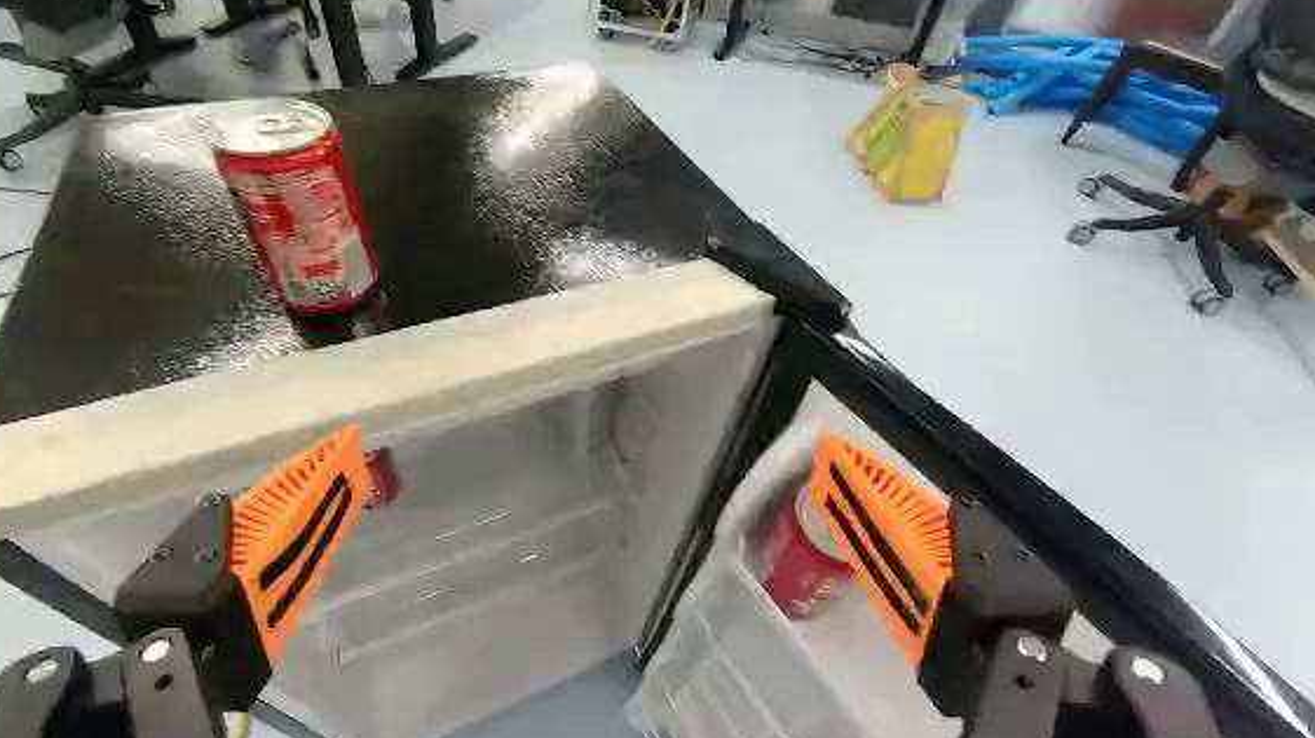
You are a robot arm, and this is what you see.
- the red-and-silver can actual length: 0.114 meters
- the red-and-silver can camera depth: 0.275 meters
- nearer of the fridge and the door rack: The fridge
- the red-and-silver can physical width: 0.054 meters
